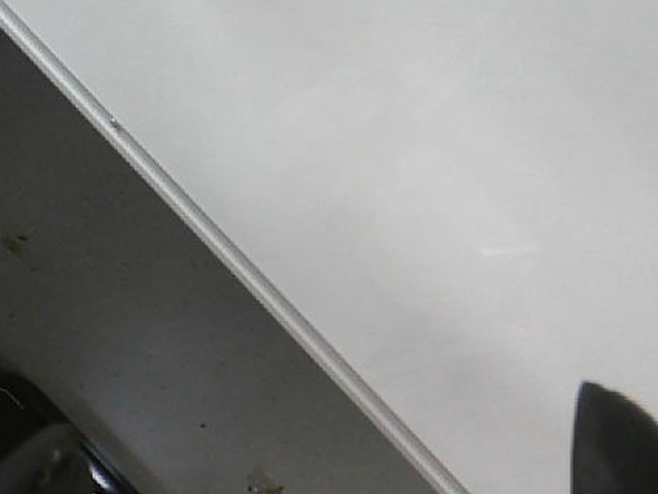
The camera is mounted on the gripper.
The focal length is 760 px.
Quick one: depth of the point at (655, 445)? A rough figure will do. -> It's 10 centimeters away.
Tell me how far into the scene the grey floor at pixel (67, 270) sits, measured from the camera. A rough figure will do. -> About 111 centimeters.
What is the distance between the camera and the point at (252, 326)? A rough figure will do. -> About 111 centimeters.
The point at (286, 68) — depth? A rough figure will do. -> 38 centimeters.
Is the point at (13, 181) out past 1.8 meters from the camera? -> no
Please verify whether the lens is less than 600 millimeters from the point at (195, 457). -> no
